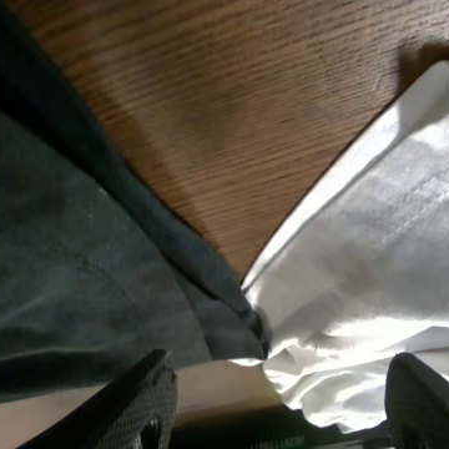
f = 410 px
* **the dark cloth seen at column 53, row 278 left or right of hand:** Left.
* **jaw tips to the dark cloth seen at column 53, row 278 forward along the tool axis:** 1.7 in.
